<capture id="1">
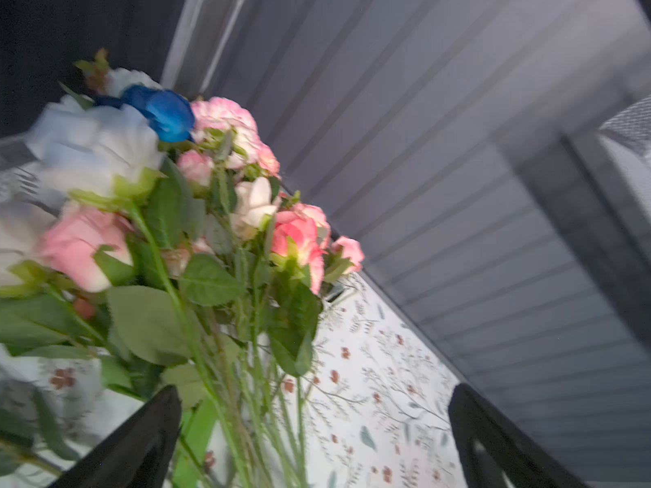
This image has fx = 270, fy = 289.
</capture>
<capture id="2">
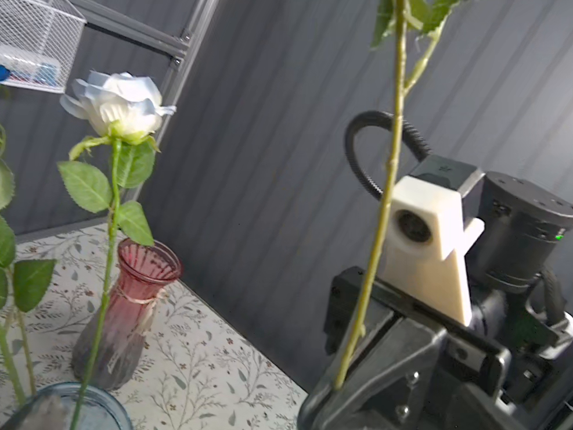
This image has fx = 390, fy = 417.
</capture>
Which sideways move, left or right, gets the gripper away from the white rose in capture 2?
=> right
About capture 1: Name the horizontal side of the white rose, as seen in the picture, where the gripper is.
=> right
